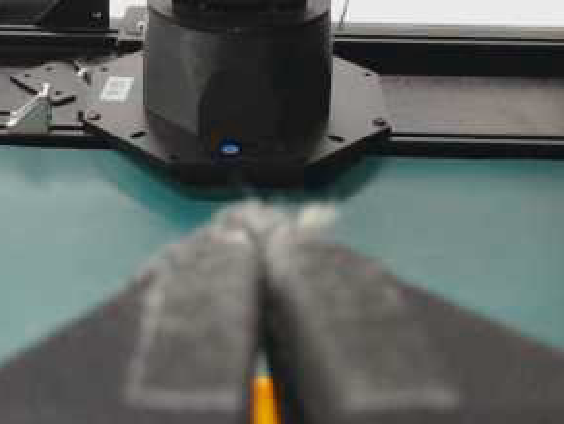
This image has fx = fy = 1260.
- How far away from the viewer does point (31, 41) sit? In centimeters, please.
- 92.1 cm
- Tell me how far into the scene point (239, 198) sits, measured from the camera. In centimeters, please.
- 73.9 cm
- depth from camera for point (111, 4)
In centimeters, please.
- 98.8 cm
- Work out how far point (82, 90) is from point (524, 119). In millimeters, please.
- 293 mm
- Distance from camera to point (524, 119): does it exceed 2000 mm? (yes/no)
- no
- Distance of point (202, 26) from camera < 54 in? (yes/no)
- yes
